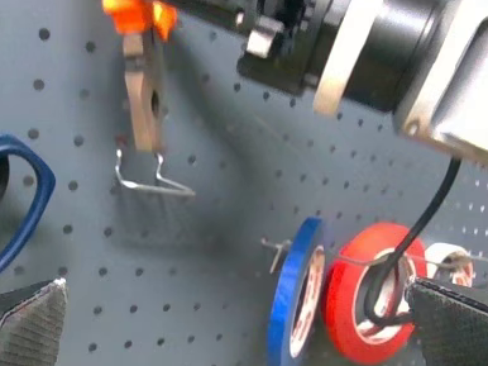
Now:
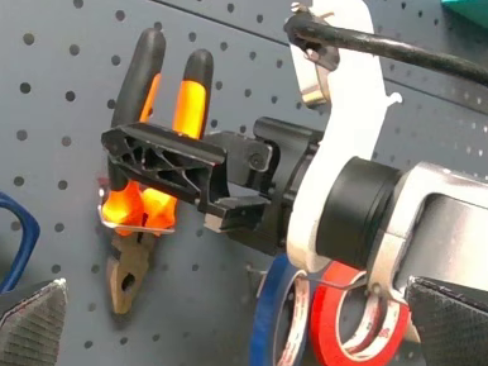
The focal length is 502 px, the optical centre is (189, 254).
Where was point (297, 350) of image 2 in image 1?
[309, 328]
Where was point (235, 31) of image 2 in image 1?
out of view
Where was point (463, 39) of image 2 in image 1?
out of view
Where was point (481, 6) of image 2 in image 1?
out of view
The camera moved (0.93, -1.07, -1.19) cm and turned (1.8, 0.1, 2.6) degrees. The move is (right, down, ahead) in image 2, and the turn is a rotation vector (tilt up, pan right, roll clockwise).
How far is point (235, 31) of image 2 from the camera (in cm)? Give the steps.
In image 1: out of view, so can't triangulate
Depth by eye: about 32.8 cm
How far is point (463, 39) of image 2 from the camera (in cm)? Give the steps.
In image 1: out of view, so can't triangulate
Depth by eye: about 47.1 cm
